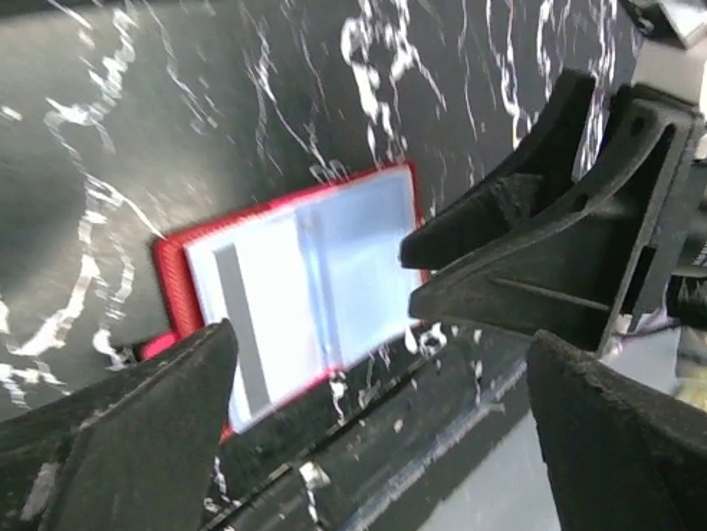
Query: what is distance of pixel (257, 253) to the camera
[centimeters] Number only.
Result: 26.4
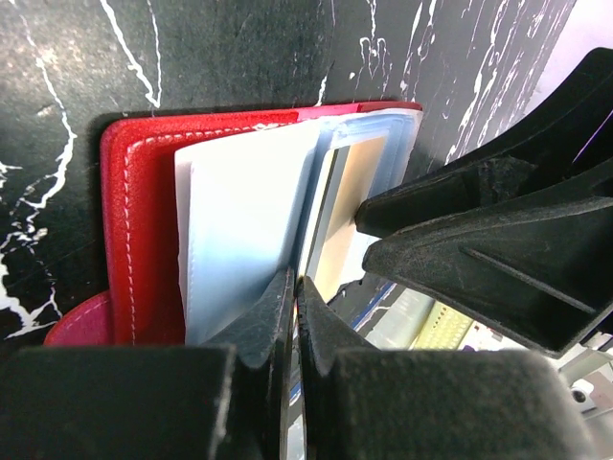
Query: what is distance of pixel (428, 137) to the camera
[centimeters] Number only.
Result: 24.6
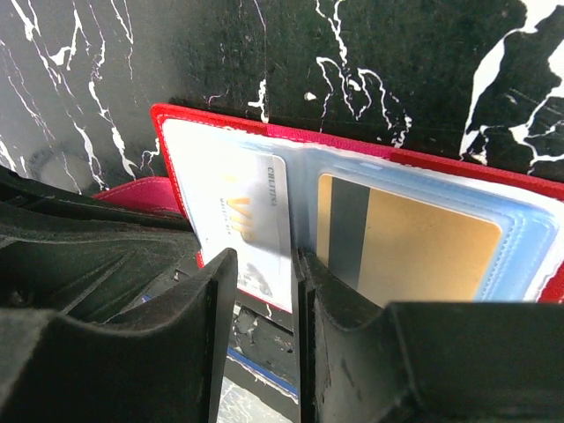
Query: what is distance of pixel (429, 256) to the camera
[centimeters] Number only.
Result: 11.0
